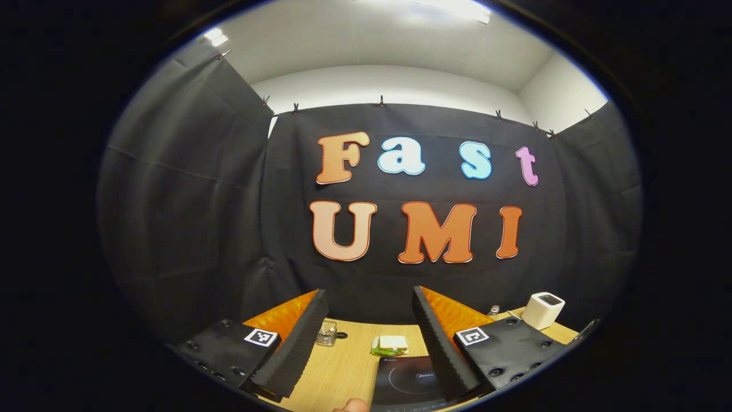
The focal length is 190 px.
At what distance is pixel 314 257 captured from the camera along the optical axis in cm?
82.1

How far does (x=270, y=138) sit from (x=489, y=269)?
1453mm

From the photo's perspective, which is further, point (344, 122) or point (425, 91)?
point (425, 91)

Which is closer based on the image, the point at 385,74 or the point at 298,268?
the point at 298,268

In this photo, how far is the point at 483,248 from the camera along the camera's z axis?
28.91 inches

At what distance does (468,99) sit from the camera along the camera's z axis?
3.612ft

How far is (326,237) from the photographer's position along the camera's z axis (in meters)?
0.83

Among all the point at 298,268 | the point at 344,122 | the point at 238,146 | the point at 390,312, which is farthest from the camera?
the point at 344,122

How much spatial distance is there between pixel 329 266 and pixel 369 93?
131.3cm

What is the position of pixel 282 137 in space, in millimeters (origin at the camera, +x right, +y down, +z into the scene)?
(-500, -477, 932)

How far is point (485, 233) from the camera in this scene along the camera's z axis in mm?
743

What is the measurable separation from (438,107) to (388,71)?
0.87 metres

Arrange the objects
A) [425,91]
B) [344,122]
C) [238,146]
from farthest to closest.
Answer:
[425,91] > [344,122] > [238,146]

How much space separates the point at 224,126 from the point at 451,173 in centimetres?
108.2

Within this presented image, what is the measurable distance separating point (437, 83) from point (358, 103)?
0.90 meters

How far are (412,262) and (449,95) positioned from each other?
1.46 meters

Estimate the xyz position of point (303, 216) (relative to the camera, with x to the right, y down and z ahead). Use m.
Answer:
(-0.308, 0.046, 0.858)

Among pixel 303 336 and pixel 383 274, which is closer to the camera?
pixel 303 336

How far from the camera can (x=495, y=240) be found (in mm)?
731

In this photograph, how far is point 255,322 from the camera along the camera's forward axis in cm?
7.5

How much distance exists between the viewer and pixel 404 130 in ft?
2.92

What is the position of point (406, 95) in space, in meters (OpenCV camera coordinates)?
(0.304, -0.971, 1.112)

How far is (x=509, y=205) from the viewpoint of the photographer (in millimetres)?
743
